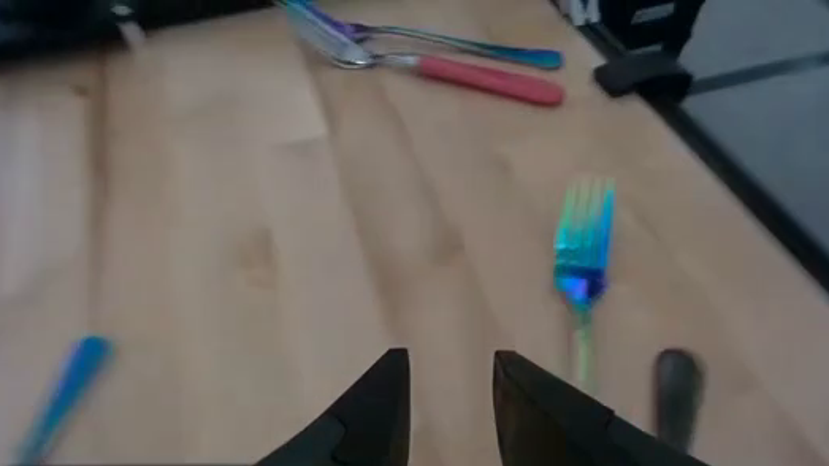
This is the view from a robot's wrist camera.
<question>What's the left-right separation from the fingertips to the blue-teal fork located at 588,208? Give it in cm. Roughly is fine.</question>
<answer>right: 8 centimetres</answer>
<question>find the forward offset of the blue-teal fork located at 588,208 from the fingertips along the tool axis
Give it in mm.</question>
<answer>173 millimetres</answer>
